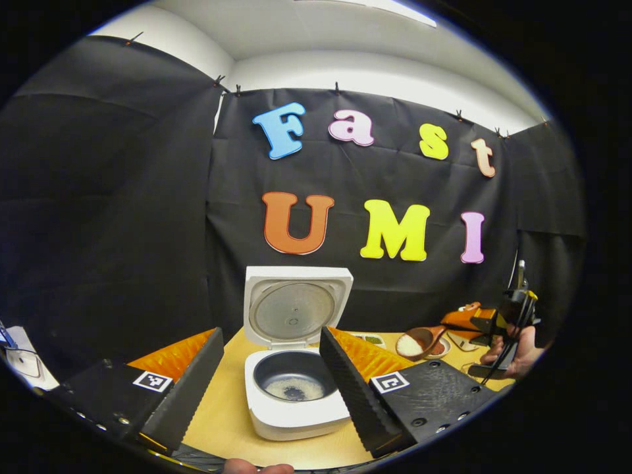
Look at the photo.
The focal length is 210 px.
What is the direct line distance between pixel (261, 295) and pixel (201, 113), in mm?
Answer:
Straight line: 933 millimeters.
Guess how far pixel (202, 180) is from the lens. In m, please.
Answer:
Looks like 0.794 meters.
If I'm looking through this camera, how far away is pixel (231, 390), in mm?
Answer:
Depth: 364 millimeters.
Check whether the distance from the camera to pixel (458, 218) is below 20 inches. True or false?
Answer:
False.
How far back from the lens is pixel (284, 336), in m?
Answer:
Somewhere near 0.444 meters.
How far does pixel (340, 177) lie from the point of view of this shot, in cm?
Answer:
Its depth is about 90.2 centimeters.
